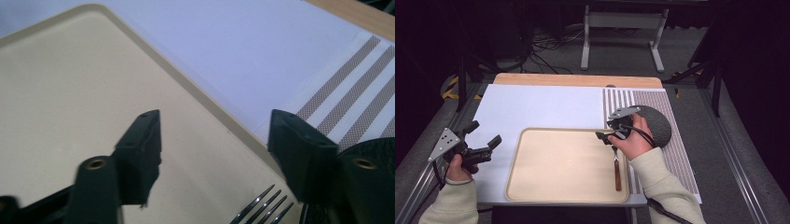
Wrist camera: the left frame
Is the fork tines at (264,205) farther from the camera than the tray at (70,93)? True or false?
false
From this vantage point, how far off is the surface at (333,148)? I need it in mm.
67
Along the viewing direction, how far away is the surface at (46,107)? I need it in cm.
21.3
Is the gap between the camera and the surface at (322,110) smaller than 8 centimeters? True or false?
false
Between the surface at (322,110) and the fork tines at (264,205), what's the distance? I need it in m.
0.119
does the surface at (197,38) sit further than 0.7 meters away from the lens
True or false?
false
